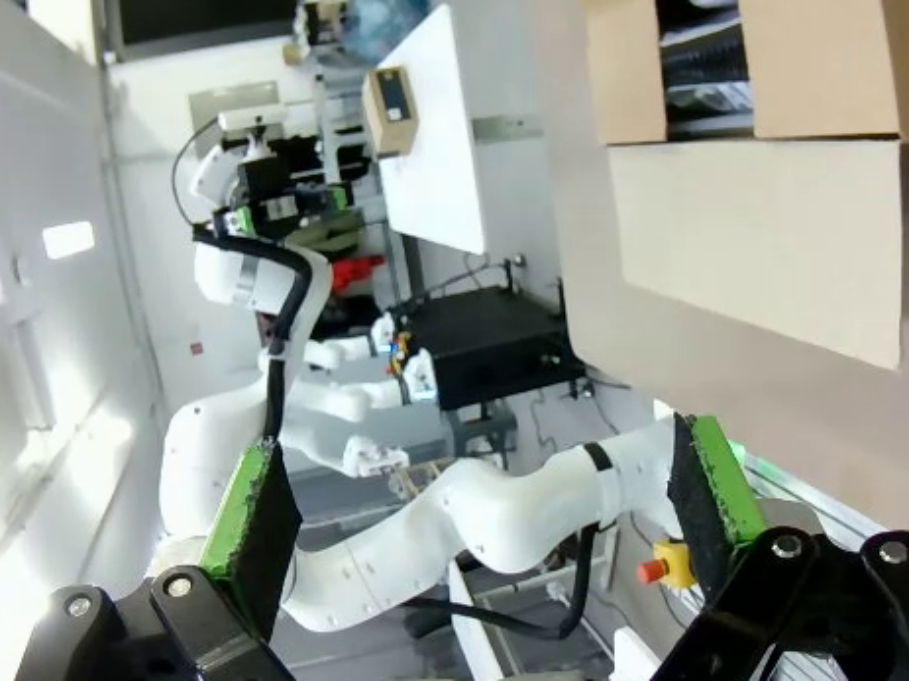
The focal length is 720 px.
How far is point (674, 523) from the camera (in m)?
0.962
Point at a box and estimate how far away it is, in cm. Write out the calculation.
Location: (391, 114)
Endpoints: (382, 68), (398, 153)
Size in the image = sqrt((398 - 382)^2 + (153 - 68)^2) = 86 px
Real size: about 24.9 cm
Depth = focal length * real size / size in the image = 720 * 24.9 / 86 = 208.5 cm
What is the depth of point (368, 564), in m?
0.856
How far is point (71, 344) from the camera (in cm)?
357.5
